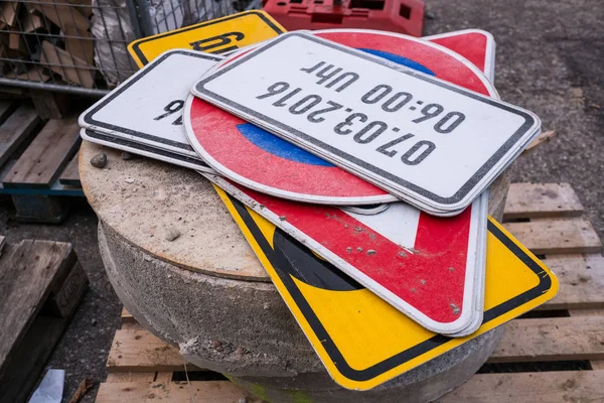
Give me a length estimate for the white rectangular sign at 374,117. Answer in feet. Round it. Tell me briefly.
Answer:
around 2 feet
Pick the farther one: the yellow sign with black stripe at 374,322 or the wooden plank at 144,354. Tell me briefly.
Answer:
The wooden plank is further away.
